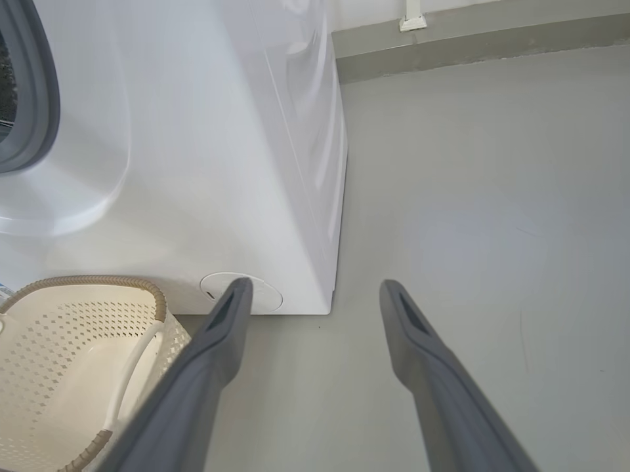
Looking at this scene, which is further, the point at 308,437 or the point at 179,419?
the point at 308,437

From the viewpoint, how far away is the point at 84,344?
0.502m

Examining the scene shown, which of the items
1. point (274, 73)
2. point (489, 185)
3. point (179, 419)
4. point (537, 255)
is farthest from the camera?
point (489, 185)

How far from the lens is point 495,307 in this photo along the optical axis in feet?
1.348

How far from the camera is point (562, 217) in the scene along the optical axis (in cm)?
47.2

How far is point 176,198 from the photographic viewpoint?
0.282 m

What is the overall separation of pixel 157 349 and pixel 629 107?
0.879m

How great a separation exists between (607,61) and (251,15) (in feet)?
2.895

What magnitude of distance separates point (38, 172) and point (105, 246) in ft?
0.323

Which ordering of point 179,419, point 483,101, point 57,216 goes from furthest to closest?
point 483,101
point 57,216
point 179,419

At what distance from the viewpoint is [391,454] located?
0.333 meters

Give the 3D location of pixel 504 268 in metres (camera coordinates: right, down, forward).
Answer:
(0.261, 0.044, 0.442)

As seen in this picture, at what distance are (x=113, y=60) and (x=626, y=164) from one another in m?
0.703

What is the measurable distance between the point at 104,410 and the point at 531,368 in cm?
55.7

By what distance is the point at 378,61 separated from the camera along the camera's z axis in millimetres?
823

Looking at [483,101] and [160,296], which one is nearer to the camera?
[160,296]

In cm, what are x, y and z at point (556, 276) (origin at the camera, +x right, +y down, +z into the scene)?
(31.6, 5.4, 41.8)

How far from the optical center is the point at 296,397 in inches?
15.38

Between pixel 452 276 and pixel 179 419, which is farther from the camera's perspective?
pixel 452 276

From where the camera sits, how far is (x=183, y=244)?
33.6cm

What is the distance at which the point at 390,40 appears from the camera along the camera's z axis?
2.703 feet

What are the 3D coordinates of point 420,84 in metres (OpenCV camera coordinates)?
(0.264, -0.378, 0.798)

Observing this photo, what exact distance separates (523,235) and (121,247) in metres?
0.535
